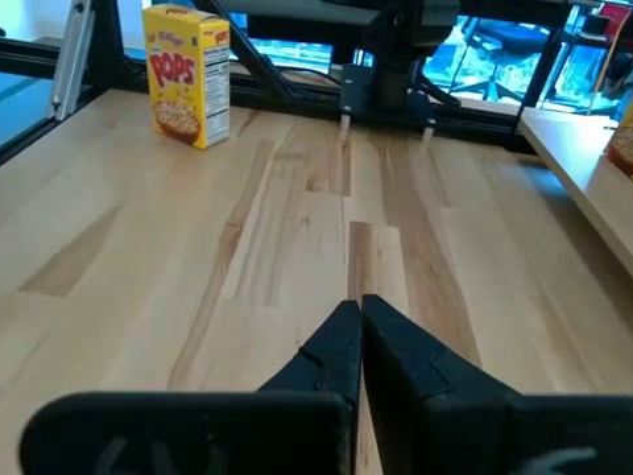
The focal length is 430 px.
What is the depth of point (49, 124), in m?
0.452
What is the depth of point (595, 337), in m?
0.306
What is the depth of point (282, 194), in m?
0.403
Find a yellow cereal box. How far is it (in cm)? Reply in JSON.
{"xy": [186, 33], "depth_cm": 38.6}
